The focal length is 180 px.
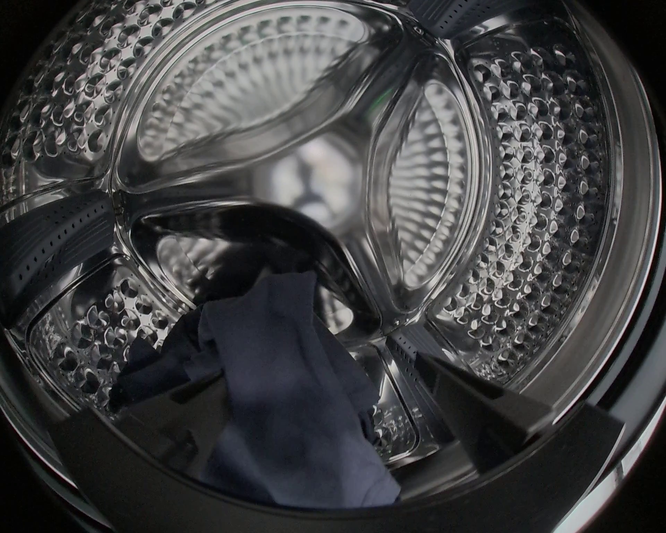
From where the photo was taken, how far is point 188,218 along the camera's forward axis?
15.5cm

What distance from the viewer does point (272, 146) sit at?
5.14 inches

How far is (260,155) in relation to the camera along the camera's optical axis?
0.435ft

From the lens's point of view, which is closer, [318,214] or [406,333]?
[318,214]

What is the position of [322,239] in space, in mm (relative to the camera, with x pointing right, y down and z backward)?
(-10, -26, -178)

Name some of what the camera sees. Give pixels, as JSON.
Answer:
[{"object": "navy cloth", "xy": [292, 389]}]

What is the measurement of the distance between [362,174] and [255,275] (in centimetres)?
16.9

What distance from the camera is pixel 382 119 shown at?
13.4 centimetres

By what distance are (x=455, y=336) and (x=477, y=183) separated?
22.8cm

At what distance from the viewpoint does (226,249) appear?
189 mm

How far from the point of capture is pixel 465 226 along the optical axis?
9.29 inches

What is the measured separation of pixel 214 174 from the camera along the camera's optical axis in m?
0.14

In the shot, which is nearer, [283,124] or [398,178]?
[283,124]

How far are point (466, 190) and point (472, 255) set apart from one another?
0.10 meters

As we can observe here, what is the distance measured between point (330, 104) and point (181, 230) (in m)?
0.20

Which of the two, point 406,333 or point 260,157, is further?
point 406,333

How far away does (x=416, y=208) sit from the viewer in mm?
204

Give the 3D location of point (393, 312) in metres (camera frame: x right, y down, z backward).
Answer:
(0.098, 0.075, -0.273)
